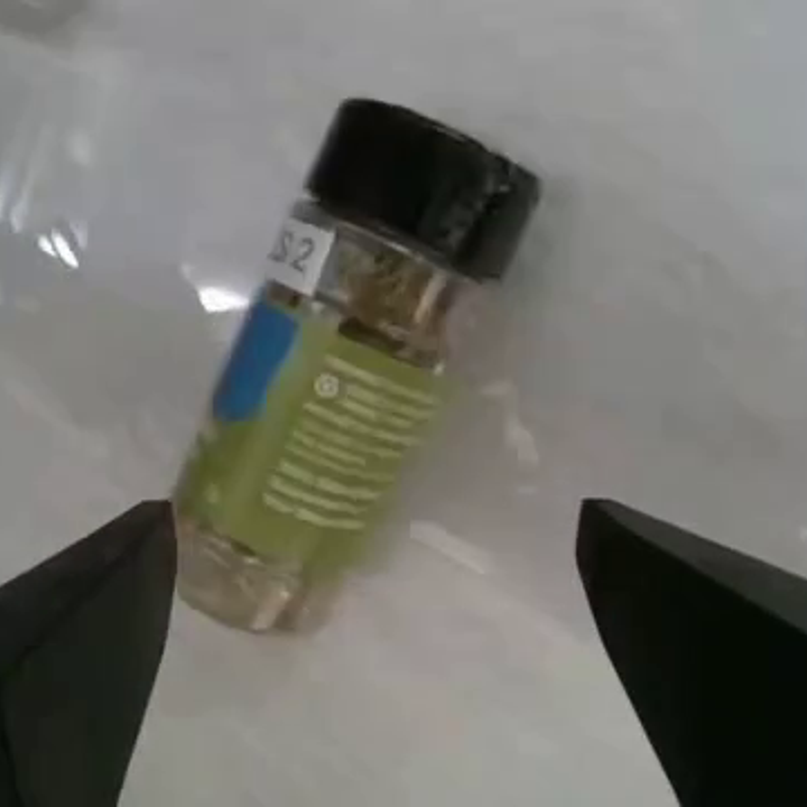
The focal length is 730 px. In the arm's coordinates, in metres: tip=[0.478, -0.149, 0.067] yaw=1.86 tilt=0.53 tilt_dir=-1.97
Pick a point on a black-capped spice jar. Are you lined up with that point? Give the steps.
Black-capped spice jar: at (337, 384)
Spot straight below the gripper: (470, 475)
Offset right in the image ≈ -0.017 m
Offset up in the image ≈ 0.022 m
Image right, in the arm's axes = (cos(yaw), sin(yaw)) = (cos(1.86), sin(1.86)) = (-0.285, 0.958)
Image up, in the arm's axes = (-sin(yaw), cos(yaw)) = (-0.958, -0.285)
Move = offset right · image right + offset up · image up = -0.017 · (-0.285, 0.958) + 0.022 · (-0.958, -0.285) = (-0.016, -0.023) m
New position = tip + move = (0.478, -0.149) + (-0.016, -0.023) = (0.462, -0.172) m
Length of the move = √((-0.016)² + (-0.023)²) = 0.028 m
Lined up (within 0.02 m)? 0.028 ≥ 0.02, so no
